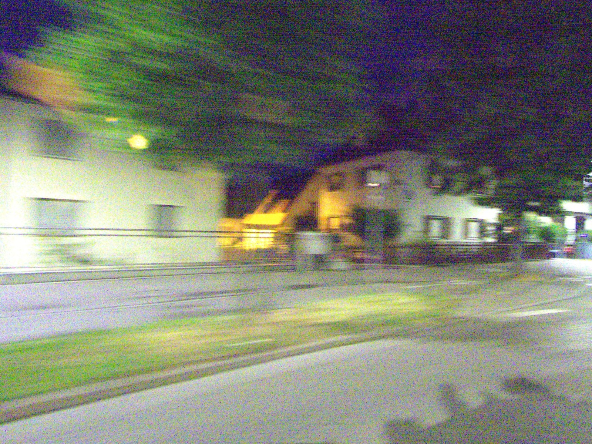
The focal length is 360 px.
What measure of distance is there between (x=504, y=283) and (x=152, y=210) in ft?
45.1

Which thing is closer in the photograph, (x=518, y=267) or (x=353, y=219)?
(x=518, y=267)

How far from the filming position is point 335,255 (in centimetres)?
1245

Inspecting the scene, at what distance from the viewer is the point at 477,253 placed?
19.7 meters

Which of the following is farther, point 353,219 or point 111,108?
point 353,219

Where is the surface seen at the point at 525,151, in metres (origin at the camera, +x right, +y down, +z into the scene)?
(6.43, -1.89, 9.99)

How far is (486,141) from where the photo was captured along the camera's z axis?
39.0ft

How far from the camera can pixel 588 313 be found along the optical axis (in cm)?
662

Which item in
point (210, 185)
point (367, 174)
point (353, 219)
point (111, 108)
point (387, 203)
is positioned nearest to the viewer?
point (111, 108)

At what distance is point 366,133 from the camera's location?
577 centimetres

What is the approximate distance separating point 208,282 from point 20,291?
3.56 metres

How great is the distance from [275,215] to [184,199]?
1928 centimetres

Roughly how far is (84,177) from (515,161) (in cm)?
1579

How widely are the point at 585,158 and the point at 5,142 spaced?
1998 cm

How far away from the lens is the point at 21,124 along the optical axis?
1349cm

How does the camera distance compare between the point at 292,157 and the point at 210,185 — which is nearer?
the point at 292,157

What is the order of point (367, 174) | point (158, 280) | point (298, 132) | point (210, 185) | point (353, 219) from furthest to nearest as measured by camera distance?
point (367, 174), point (353, 219), point (210, 185), point (158, 280), point (298, 132)

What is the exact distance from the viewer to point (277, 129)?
5.12 m

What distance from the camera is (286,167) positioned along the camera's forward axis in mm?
5123

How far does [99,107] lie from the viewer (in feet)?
14.5

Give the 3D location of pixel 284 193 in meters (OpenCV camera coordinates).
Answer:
(-1.14, -2.83, 37.87)

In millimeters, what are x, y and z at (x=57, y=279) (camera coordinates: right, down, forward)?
(-5366, 1252, 8391)

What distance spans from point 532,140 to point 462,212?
1451 centimetres
